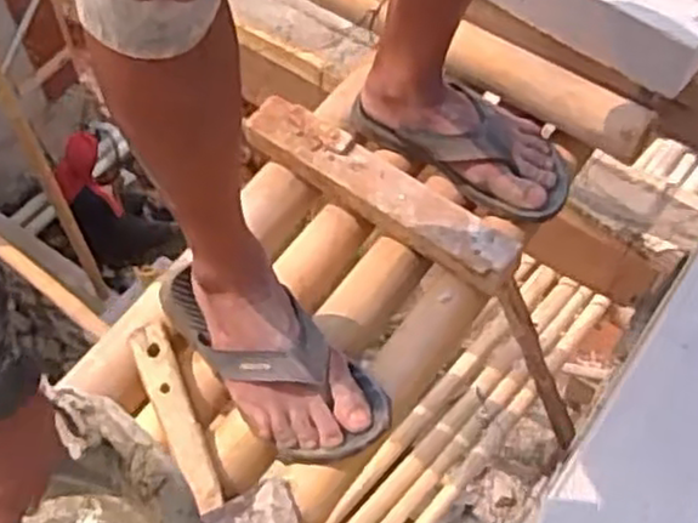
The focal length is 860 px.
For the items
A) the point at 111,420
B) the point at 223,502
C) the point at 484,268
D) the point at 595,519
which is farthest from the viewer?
the point at 484,268

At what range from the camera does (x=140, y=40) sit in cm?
52.3

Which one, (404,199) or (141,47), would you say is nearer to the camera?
(141,47)

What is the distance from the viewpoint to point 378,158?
87.8 cm

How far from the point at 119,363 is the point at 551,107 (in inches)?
19.72

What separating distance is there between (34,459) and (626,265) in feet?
4.73

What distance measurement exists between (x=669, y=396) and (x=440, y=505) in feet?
6.08

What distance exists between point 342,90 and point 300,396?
15.24 inches

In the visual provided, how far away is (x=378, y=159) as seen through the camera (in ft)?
2.88

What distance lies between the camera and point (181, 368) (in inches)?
31.15

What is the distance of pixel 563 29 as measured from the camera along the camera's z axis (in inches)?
33.09

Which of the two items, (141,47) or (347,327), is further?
(347,327)

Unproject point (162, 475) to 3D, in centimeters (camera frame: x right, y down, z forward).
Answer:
(-12.2, 13.9, 56.0)

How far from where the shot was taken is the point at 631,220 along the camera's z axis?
1.66 m

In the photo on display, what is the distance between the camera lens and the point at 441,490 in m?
2.30

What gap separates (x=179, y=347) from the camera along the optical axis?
81.5 cm

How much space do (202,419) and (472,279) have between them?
0.28 meters

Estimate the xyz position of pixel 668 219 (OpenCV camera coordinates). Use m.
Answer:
(0.613, -0.082, 1.659)

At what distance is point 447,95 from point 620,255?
95.6 cm

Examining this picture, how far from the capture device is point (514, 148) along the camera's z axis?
2.895 feet

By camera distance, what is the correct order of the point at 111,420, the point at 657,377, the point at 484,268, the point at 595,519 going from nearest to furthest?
the point at 595,519 < the point at 657,377 < the point at 111,420 < the point at 484,268

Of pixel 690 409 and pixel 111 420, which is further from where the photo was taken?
pixel 111 420

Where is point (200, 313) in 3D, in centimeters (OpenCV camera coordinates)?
(-14.0, 4.9, 81.4)
